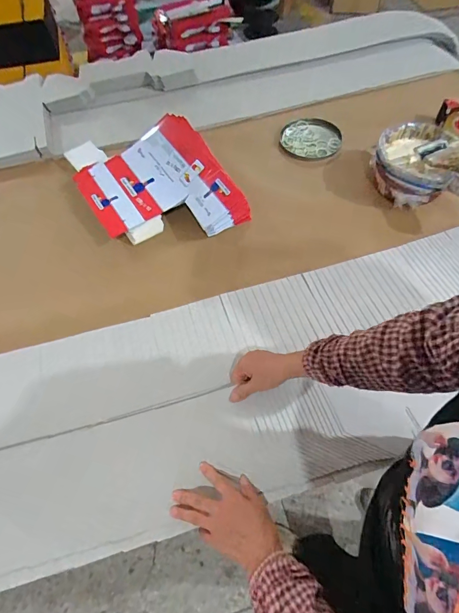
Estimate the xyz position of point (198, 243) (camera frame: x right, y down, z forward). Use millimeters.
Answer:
(-69, -139, 807)

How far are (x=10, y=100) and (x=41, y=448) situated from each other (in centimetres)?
115.0

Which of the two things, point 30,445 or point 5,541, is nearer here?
point 5,541

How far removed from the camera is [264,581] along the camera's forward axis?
1.337 ft

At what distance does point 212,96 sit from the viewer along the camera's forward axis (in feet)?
3.98

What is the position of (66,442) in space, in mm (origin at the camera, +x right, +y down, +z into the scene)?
(-271, 226, 610)

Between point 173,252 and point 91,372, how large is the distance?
0.30m

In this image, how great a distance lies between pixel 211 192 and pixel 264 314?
30.4 centimetres

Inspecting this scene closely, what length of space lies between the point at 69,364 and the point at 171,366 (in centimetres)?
18.7

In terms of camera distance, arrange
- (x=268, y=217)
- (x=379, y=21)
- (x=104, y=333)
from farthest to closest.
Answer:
(x=379, y=21), (x=268, y=217), (x=104, y=333)

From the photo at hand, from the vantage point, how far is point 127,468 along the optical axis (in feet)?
1.93

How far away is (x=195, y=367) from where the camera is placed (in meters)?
0.68

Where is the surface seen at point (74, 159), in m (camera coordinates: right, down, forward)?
(-0.416, -0.397, 0.982)

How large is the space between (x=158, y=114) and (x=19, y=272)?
0.76 meters

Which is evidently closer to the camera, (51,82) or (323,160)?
(323,160)

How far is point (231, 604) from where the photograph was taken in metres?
1.08

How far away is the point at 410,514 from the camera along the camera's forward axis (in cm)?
26.1

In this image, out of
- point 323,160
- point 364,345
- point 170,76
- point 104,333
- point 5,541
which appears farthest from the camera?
point 170,76

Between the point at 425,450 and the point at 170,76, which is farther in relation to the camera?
the point at 170,76

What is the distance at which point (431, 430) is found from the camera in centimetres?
26.3

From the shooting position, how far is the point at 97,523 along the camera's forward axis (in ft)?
1.80

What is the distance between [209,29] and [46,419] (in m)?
2.50

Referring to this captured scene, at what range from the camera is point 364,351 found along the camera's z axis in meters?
0.48
